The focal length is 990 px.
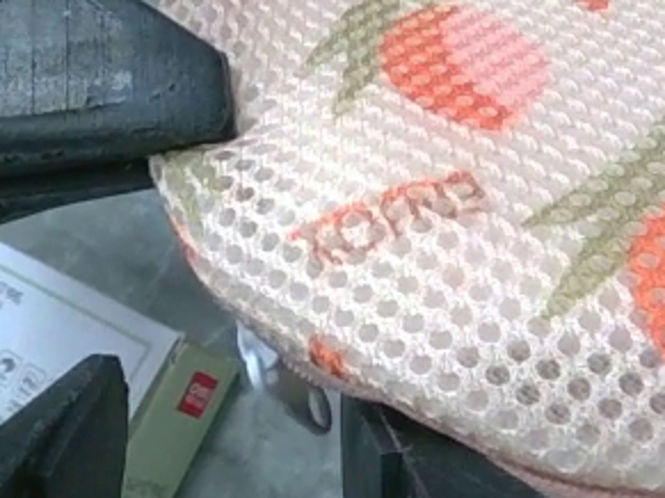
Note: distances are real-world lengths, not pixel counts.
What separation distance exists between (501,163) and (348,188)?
0.74 inches

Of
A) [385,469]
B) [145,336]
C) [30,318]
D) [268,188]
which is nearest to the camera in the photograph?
[385,469]

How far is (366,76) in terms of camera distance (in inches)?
5.13

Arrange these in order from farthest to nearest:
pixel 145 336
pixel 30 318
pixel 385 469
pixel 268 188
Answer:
pixel 30 318
pixel 145 336
pixel 268 188
pixel 385 469

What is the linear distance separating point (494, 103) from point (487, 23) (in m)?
0.015

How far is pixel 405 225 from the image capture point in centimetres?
11.8

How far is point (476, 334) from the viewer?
0.110 m

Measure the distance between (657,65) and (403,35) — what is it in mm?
33

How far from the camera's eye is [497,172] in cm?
12.1

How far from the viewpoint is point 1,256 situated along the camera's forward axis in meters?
0.313

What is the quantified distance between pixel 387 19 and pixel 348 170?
27 mm

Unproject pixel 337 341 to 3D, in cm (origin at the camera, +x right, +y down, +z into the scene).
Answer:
(0.0, 1.1, 11.3)

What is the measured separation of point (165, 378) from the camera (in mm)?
271

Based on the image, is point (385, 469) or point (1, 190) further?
point (1, 190)

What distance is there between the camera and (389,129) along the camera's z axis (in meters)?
0.125

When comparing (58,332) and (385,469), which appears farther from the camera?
(58,332)

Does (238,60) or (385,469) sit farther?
(238,60)

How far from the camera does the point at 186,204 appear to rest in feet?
0.413

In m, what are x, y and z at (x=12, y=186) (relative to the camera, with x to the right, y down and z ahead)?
(-0.045, -0.009, 0.136)

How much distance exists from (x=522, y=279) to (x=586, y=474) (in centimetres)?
2.2

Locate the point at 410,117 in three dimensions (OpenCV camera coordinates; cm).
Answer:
(1.0, -1.7, 12.6)

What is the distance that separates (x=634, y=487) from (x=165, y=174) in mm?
68

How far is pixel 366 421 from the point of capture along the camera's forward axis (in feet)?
0.379
